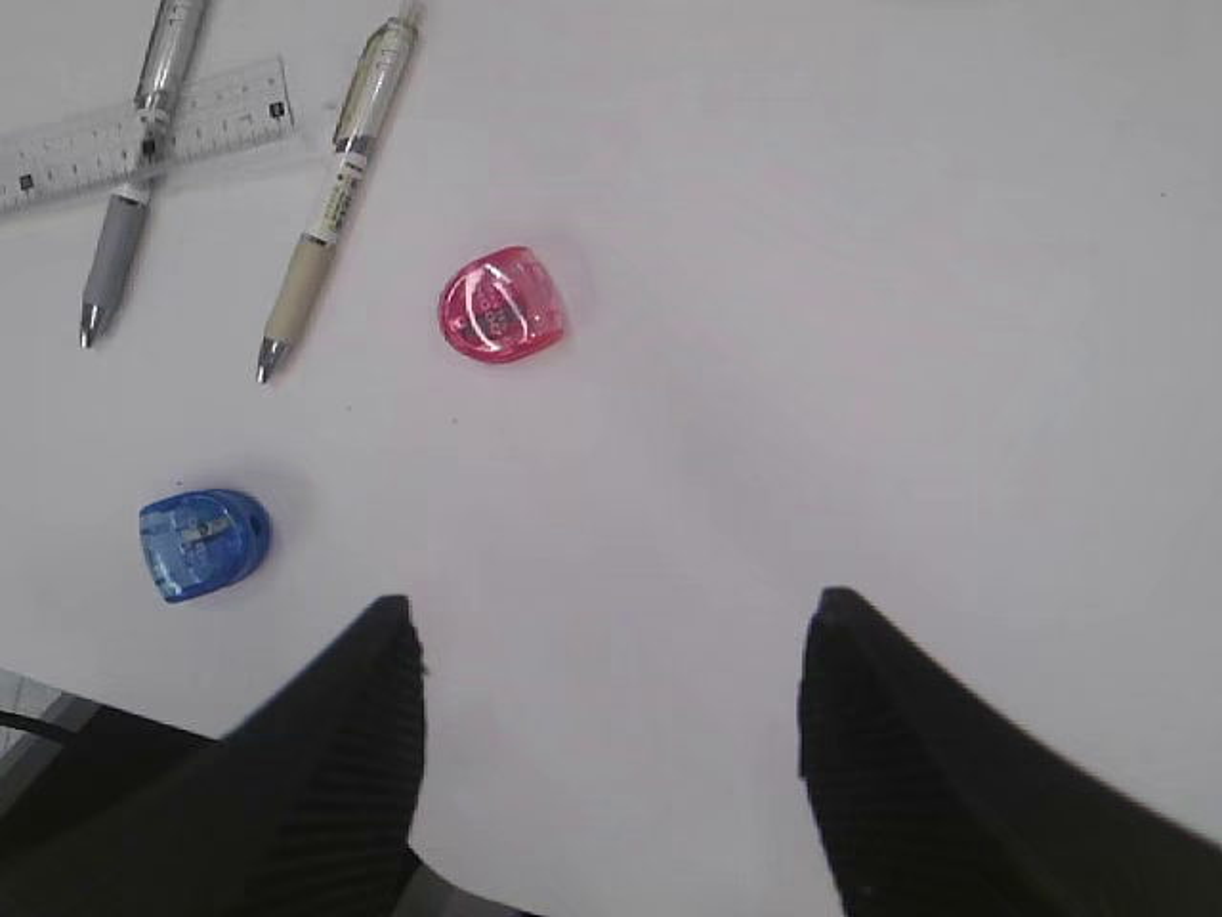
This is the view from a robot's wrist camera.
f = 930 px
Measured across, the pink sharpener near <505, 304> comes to 4.2 cm.
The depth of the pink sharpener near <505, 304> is 32.4 cm.
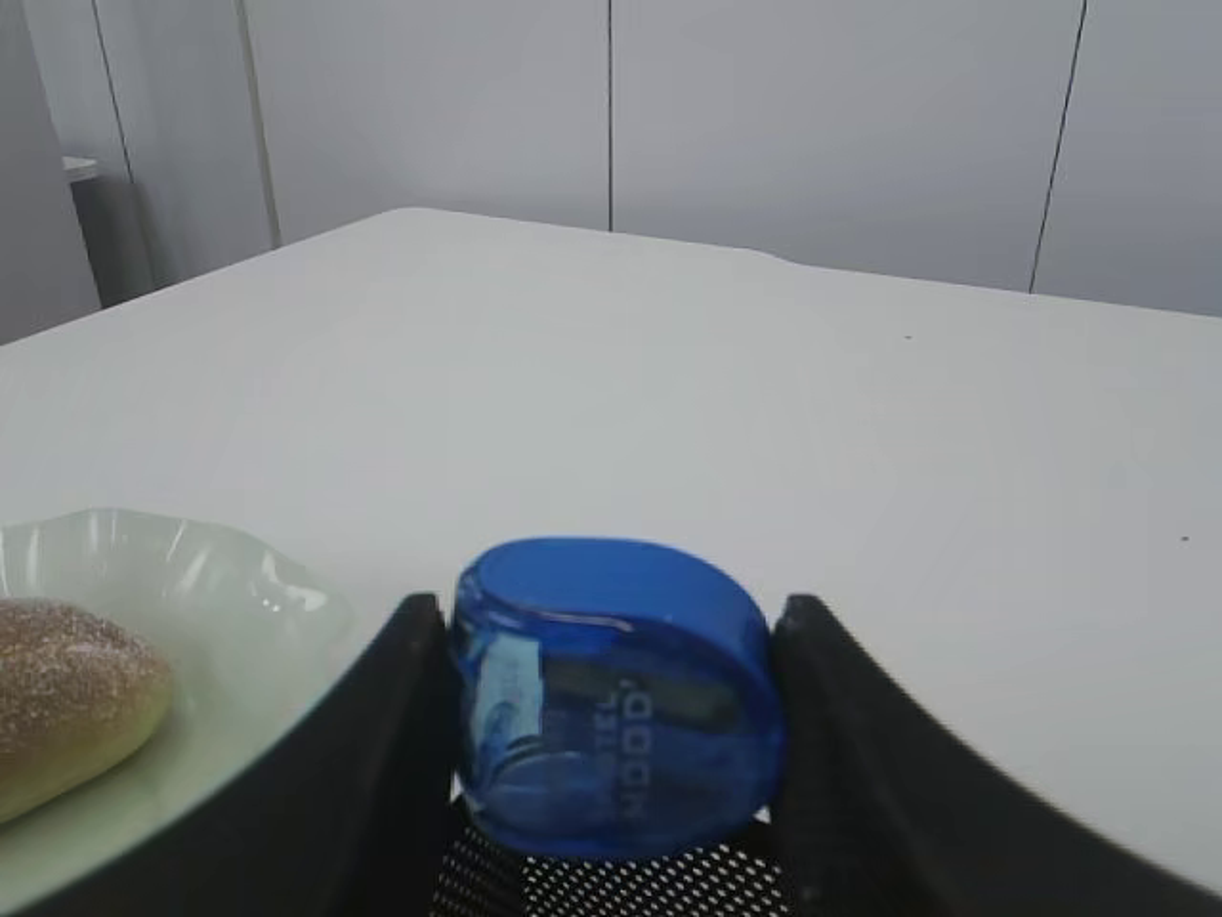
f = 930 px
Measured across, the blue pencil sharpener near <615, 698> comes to 3.5 cm.
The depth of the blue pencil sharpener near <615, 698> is 10.3 cm.
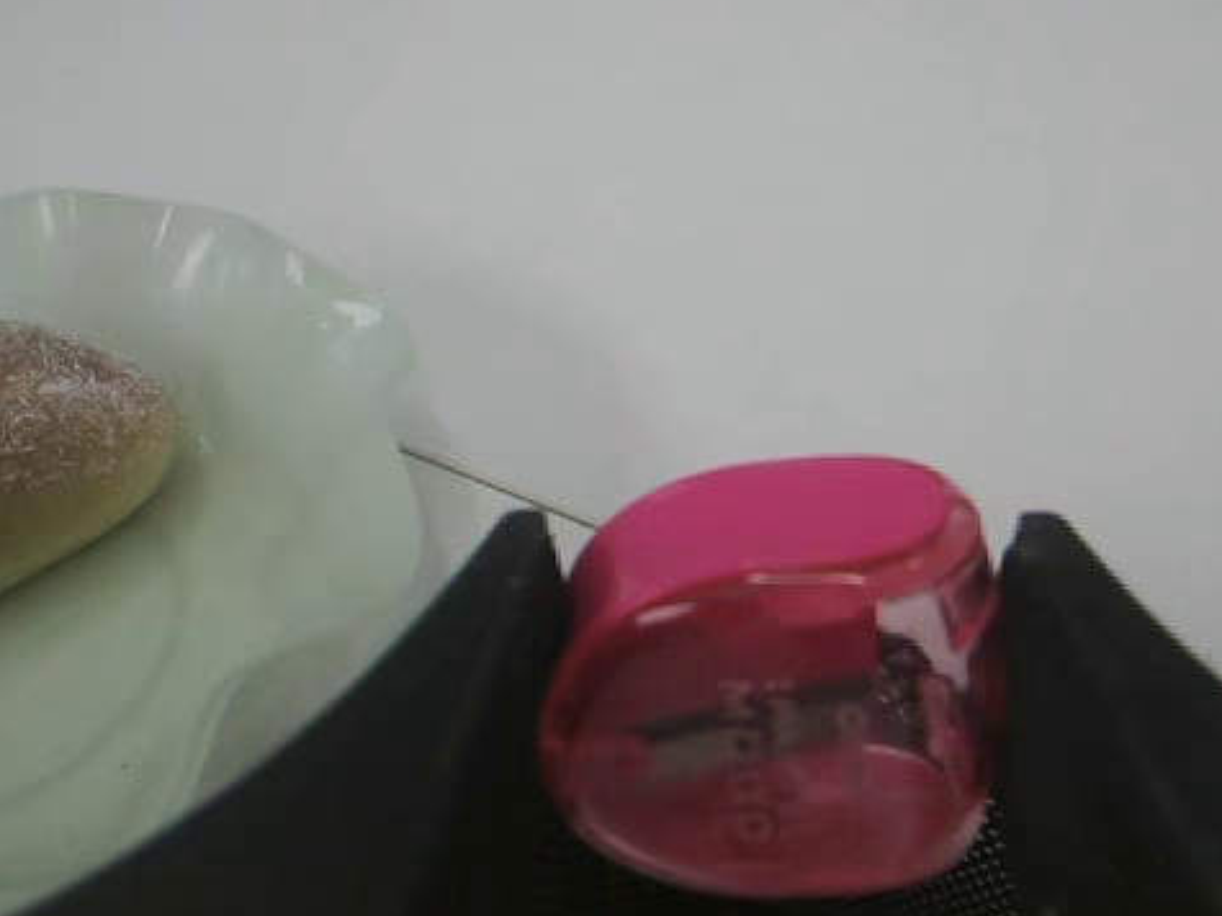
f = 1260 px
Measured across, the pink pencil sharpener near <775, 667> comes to 3.6 cm.
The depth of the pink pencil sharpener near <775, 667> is 10.2 cm.
